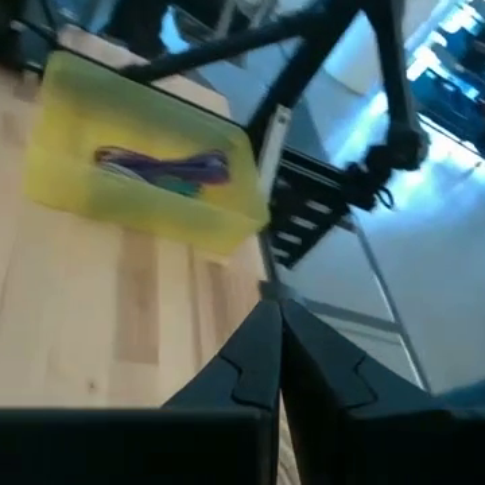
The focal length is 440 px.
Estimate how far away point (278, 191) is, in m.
0.741
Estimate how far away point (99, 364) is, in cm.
34.8
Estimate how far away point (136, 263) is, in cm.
43.7
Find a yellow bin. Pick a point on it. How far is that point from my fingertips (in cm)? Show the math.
Where the fingertips would meet: pixel (280, 323), depth ≈ 11.0 cm
Yellow bin: pixel (104, 112), depth ≈ 54.3 cm
Ahead = object depth − fingertip depth = 54.3 − 11.0 = 43.3 cm
Right of the fingertips ≈ -17.9 cm
Down from the fingertips ≈ -18.7 cm
Straight-line distance = √(ahead² + right² + down²) = √(43.3² + (-17.9)² + (-18.7)²) = 50.4 cm
